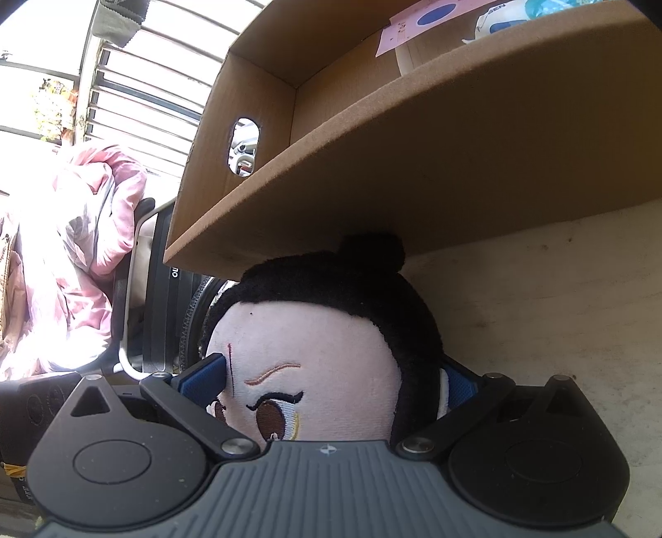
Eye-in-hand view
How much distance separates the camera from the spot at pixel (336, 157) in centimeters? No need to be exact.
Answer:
10 centimeters.
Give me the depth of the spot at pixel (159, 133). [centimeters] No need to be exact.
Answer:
109 centimeters.
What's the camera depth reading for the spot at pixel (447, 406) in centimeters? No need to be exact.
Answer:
10 centimeters.
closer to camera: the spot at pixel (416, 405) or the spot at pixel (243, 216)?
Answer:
The spot at pixel (416, 405).
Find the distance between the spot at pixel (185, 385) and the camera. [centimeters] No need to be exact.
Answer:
9 centimeters.
